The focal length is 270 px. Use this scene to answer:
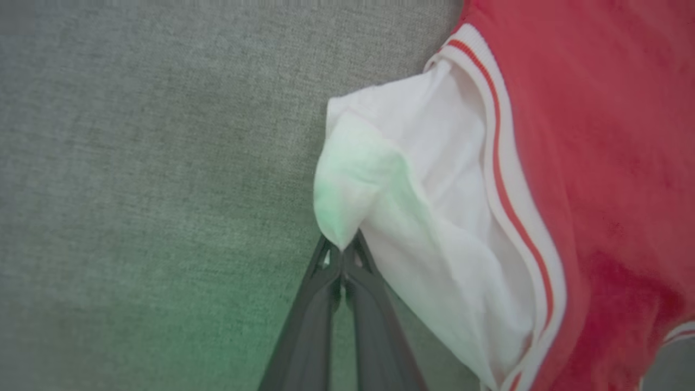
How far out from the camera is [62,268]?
9.4cm

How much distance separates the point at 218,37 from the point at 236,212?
0.075m

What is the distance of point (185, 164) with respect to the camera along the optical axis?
103mm

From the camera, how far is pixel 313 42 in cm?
11.6

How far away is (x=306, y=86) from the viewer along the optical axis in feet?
0.371

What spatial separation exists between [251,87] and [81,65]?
0.228ft

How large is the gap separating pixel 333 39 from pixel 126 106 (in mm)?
89

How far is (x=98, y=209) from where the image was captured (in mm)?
98

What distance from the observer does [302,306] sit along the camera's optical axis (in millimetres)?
65

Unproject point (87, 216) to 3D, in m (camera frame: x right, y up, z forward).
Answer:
(-0.097, -0.011, 0.097)

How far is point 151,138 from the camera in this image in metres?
0.102

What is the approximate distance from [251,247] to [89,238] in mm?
60

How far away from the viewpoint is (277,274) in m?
0.109

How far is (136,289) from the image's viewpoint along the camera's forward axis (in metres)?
0.099

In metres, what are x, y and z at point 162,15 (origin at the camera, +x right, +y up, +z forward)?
(-0.079, 0.074, 0.110)

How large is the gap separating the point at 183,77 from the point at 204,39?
0.019m

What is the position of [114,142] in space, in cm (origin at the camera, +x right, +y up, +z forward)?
(-8.9, 1.8, 10.0)

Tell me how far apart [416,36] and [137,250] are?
0.493 feet
